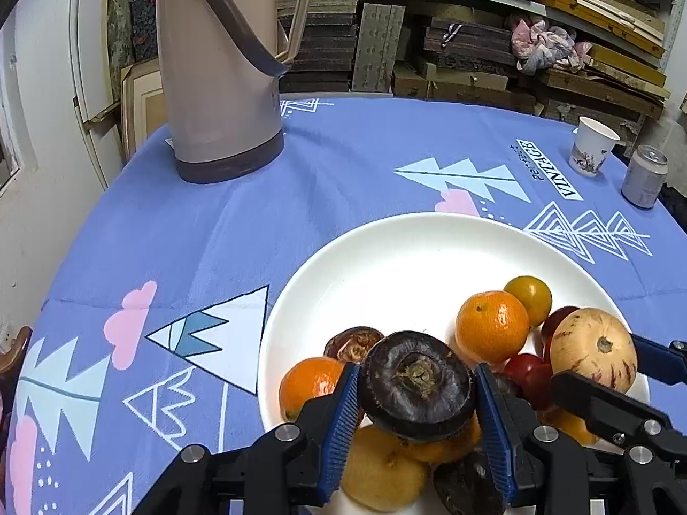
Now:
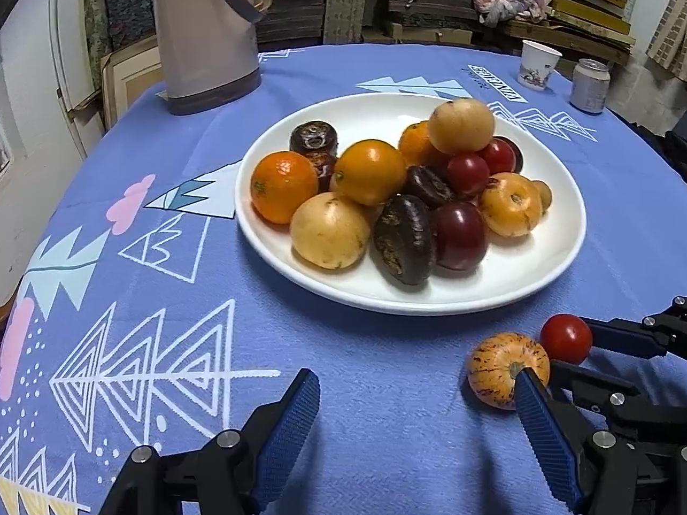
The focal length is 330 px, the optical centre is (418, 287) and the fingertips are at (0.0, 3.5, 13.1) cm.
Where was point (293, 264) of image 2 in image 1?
[338, 502]
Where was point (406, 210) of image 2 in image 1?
[480, 480]
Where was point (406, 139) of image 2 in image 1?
[468, 325]
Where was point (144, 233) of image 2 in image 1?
[151, 383]
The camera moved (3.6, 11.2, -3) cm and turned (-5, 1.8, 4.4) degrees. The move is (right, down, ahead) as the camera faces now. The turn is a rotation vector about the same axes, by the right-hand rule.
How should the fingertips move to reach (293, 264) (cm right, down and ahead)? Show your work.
Match in image 1: (338, 502)
Lens distortion: too large to triangulate
Estimated depth ~ 17.7 cm
Right of the camera ~ -7.1 cm
Down from the camera ~ -1.3 cm
From the fingertips = (right, down, depth) - fingertips = (-7.1, -1.3, 17.7) - (0.0, 3.5, 13.1) = (-7.1, -4.8, 4.6) cm
If I closed now, would that point be between the fingertips? no
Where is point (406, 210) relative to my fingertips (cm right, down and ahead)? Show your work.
Match in image 1: (480, 480)
Lens distortion: too large to triangulate
Estimated depth ~ 16.6 cm
Right of the camera = (x - centre x) * depth / focal length = (406 - 418) * 16.6 / 330 = -0.6 cm
Down from the camera = (y - centre y) * depth / focal length = (210 - 287) * 16.6 / 330 = -3.9 cm
From the fingertips = (right, down, depth) - fingertips = (-0.6, -3.9, 16.6) - (0.0, 3.5, 13.1) = (-0.6, -7.4, 3.5) cm
If I closed now, would that point be between the fingertips? no
